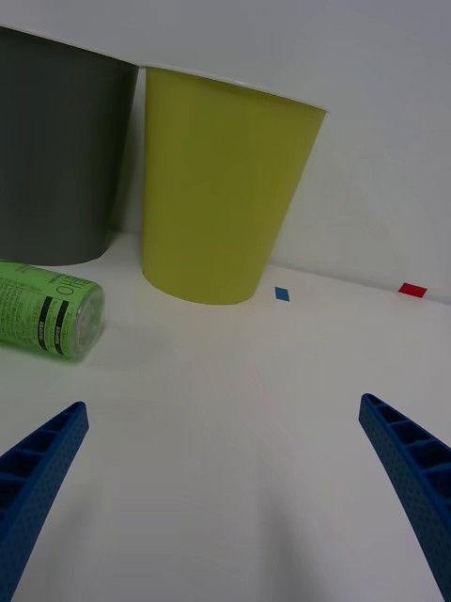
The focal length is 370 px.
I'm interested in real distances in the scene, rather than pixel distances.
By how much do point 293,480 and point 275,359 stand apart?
136 millimetres

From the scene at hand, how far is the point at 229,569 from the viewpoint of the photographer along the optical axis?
0.194 metres

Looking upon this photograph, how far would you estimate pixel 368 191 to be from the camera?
21.31 inches

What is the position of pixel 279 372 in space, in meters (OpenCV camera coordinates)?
(0.053, 0.068, 0.354)

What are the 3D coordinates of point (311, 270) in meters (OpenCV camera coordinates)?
(0.145, -0.052, 0.612)

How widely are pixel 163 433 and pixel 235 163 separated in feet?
0.812

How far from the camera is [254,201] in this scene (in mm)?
378

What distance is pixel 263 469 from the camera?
0.253 meters

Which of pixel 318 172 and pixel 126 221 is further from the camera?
pixel 126 221

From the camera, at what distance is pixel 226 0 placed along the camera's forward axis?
0.432m

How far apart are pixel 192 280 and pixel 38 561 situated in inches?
11.54

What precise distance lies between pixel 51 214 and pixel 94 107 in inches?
4.82

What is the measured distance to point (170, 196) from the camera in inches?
15.04

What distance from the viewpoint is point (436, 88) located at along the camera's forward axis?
471 millimetres

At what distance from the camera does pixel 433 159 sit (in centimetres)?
51.5

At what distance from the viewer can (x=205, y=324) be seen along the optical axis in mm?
402

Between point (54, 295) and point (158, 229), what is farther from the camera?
point (158, 229)

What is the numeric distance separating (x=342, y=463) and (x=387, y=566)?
7.0cm

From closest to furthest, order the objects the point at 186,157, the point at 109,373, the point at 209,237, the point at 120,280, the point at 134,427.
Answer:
the point at 134,427 → the point at 109,373 → the point at 186,157 → the point at 209,237 → the point at 120,280

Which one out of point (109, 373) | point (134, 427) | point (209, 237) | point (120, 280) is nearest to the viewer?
point (134, 427)

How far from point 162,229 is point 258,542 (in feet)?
1.012

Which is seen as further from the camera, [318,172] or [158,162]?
[318,172]

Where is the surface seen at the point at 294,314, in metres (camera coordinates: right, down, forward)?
(0.089, 0.016, 0.470)
